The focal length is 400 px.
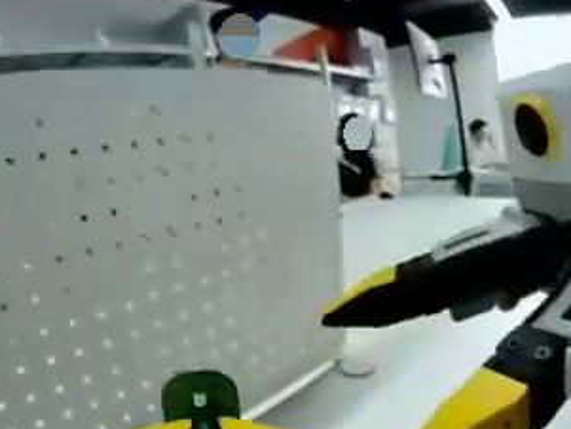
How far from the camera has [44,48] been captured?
1.851 meters

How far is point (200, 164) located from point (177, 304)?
0.127 metres

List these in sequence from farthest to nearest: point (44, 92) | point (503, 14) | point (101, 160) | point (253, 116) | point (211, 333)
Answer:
point (503, 14) > point (253, 116) > point (211, 333) > point (101, 160) > point (44, 92)

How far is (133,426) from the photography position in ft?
1.012

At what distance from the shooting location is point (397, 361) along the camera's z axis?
51.7cm

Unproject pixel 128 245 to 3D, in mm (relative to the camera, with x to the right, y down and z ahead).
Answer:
(-125, 25, 304)

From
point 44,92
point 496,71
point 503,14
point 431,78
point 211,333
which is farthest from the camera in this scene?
point 496,71

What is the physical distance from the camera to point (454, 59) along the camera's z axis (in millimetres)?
1932

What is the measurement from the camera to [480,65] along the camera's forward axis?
4.906 metres

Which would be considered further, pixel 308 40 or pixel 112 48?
pixel 308 40

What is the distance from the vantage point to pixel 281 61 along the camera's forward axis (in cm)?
329.8

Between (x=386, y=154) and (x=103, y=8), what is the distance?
11.305ft

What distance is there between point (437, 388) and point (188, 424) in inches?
16.92

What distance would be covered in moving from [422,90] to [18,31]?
8.456ft

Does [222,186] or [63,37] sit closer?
[222,186]

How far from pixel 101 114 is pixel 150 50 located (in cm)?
241.4

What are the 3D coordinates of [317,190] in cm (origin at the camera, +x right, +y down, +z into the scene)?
(3.9, -2.8, 47.8)

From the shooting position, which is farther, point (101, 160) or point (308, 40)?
point (308, 40)

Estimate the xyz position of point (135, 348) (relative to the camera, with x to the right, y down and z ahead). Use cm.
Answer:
(-12.4, 11.4, 31.1)

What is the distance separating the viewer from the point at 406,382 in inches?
18.18

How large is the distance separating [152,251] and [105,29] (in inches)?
116.64

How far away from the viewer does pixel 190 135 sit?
345 mm

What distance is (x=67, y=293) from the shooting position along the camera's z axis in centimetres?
26.7
